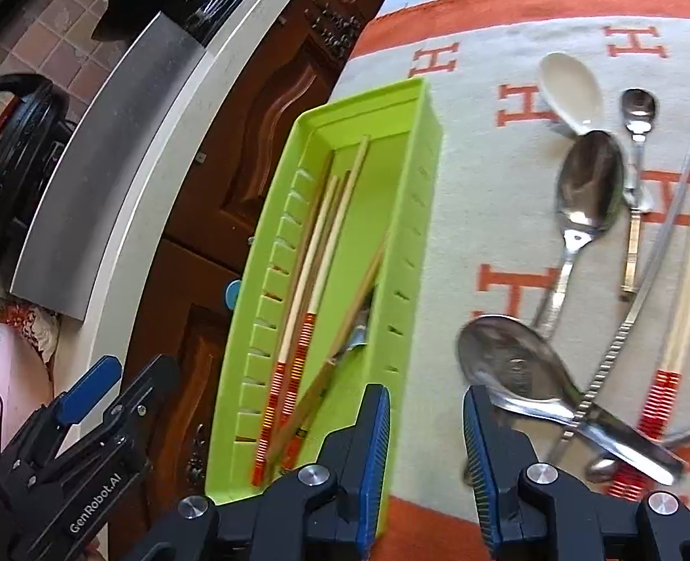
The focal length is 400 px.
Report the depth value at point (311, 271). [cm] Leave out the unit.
29.4
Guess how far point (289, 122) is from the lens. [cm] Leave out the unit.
51.8
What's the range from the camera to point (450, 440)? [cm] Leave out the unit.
19.8
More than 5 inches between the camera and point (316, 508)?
No.
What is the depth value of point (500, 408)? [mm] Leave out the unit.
179
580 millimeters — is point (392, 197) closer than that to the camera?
Yes.
